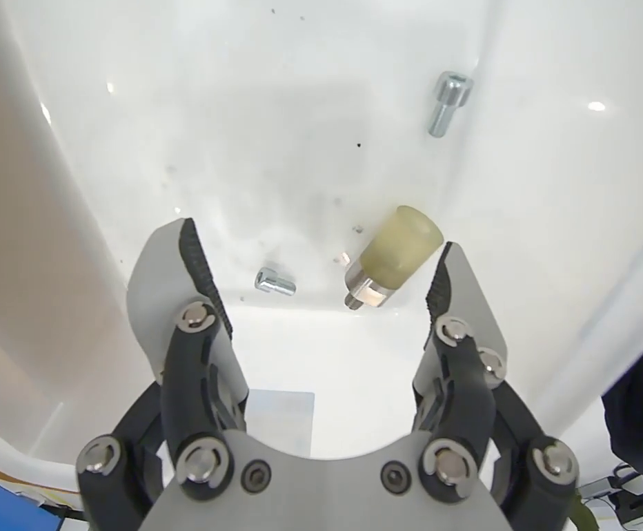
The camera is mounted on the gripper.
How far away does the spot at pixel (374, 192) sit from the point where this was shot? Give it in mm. 147 mm.
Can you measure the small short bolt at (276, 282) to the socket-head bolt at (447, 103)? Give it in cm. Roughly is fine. 12 cm.
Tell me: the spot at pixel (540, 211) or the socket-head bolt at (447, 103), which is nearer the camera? The socket-head bolt at (447, 103).
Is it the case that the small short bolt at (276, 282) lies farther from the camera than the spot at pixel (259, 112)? Yes.
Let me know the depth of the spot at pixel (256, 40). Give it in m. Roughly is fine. 0.11 m.
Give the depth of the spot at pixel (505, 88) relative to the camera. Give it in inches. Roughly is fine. 5 in.
